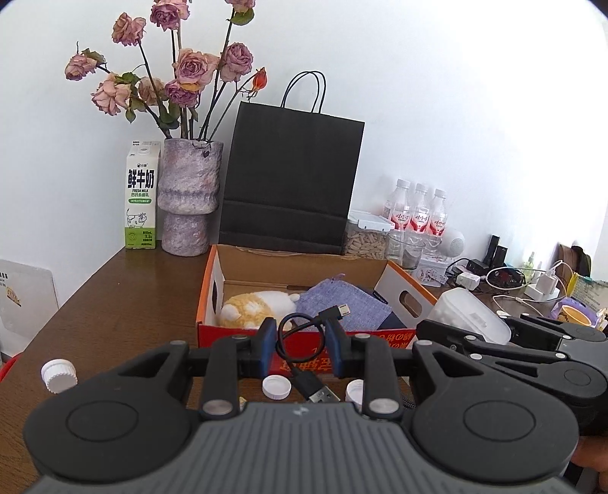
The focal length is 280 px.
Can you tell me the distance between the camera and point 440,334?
173 mm

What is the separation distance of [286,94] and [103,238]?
1.929 ft

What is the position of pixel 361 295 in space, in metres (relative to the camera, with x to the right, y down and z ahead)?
(0.083, 0.057, 0.386)

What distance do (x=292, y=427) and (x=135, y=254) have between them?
0.583 m

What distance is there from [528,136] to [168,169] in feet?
3.555

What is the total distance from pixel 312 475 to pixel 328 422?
16 millimetres

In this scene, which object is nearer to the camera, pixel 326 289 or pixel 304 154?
pixel 326 289

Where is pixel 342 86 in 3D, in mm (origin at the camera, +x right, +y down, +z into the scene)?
(96, -396, 582)

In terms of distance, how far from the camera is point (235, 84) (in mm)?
544

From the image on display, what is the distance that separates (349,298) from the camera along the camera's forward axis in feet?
1.280

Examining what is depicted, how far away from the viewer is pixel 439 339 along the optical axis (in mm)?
174

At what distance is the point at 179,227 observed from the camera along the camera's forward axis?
0.540 m

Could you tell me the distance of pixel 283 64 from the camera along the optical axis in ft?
1.790

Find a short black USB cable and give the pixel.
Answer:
[304,355]

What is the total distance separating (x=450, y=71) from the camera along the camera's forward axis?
1.922 feet

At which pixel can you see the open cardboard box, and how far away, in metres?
(402, 300), 0.472 metres

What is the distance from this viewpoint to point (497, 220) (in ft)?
2.525

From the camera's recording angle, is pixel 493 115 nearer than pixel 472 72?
No

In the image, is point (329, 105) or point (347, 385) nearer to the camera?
point (347, 385)
